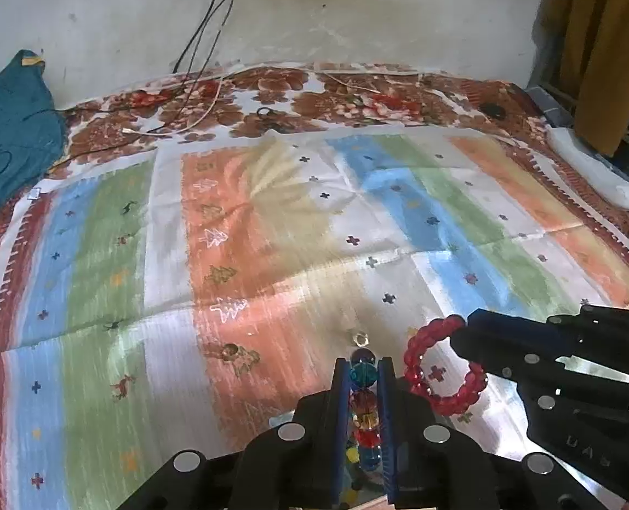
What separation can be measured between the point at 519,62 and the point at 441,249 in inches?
45.02

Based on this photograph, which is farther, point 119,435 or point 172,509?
point 119,435

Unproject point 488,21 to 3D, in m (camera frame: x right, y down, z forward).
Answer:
(0.581, -0.878, 0.887)

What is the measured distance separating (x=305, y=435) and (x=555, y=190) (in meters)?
0.911

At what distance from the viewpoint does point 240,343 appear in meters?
0.349

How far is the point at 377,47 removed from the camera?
36.56 inches

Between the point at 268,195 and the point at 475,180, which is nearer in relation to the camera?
the point at 268,195

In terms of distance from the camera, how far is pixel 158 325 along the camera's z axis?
1.125 ft

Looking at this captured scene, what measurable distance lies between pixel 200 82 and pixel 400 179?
64.2 cm

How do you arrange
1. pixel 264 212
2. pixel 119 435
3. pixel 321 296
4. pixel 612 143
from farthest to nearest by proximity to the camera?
pixel 612 143
pixel 264 212
pixel 321 296
pixel 119 435

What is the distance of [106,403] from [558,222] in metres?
0.838

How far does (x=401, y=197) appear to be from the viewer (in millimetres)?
565

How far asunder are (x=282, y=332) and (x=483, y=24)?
1.239m

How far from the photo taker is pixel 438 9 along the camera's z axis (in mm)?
847

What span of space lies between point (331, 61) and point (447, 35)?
1.382ft

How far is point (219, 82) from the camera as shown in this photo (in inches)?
33.12

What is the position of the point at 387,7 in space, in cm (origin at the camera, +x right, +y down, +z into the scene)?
(19.1, -78.7, 83.1)

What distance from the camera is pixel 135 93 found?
0.788 m

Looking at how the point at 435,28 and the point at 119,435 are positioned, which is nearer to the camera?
the point at 119,435

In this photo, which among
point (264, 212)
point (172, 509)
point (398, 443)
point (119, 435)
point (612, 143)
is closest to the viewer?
point (172, 509)

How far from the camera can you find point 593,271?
0.481 meters

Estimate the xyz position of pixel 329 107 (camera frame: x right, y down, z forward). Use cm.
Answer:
(2.8, -38.8, 82.6)

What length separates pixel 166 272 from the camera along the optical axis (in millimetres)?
412
